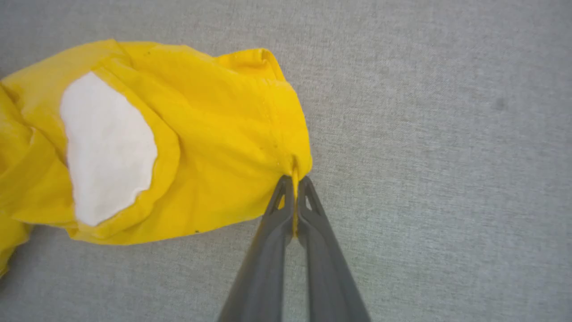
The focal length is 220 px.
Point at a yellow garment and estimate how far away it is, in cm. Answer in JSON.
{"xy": [217, 104], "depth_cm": 11.6}
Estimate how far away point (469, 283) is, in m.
0.126
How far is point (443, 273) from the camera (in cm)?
12.7
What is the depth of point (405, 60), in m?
0.146
